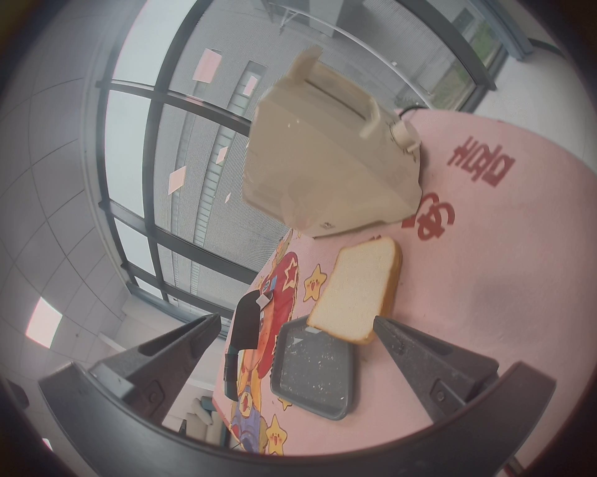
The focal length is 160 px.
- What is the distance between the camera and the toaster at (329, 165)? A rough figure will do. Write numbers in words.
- twelve centimetres
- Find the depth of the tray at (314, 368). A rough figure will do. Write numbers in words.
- fourteen centimetres
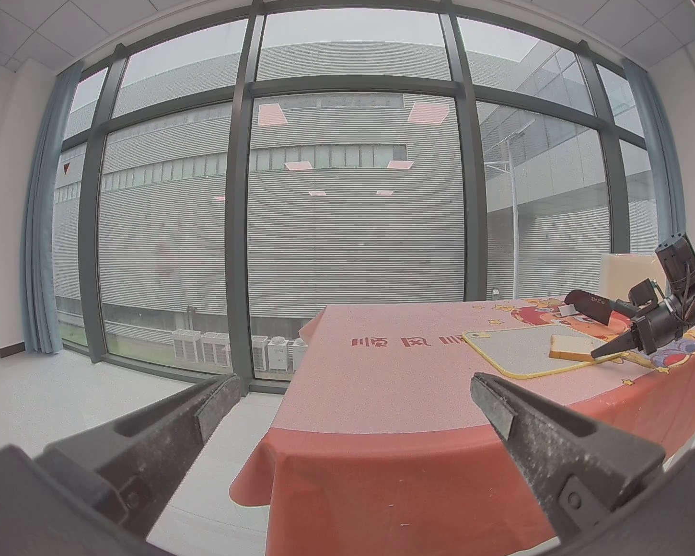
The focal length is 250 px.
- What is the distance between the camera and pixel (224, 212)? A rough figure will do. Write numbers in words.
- one hundred thirty-six centimetres
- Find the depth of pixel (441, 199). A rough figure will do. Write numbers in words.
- one hundred forty-seven centimetres
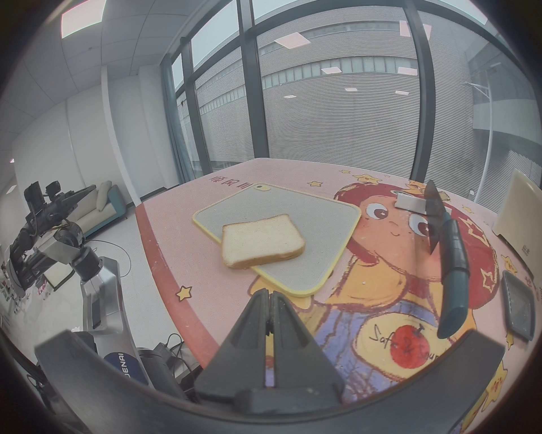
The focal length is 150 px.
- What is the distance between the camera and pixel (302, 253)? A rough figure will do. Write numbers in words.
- seventeen centimetres
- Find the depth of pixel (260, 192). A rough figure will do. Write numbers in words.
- thirty-three centimetres
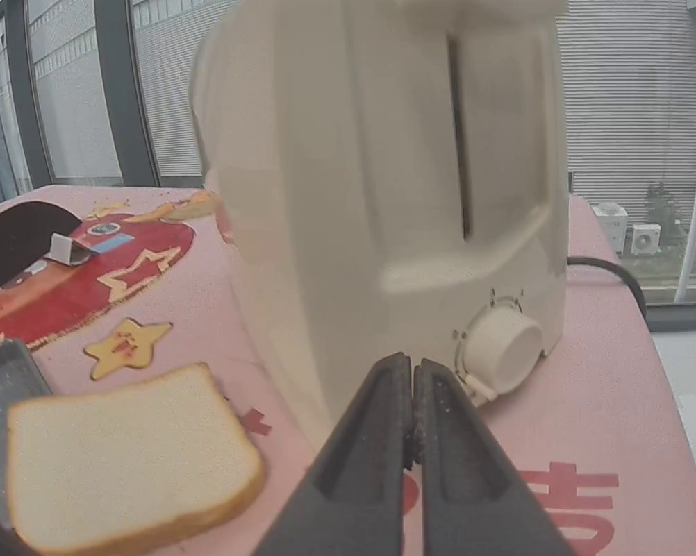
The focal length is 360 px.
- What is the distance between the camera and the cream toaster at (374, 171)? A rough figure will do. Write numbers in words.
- nine centimetres
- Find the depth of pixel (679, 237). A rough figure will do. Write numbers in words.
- eighty-three centimetres
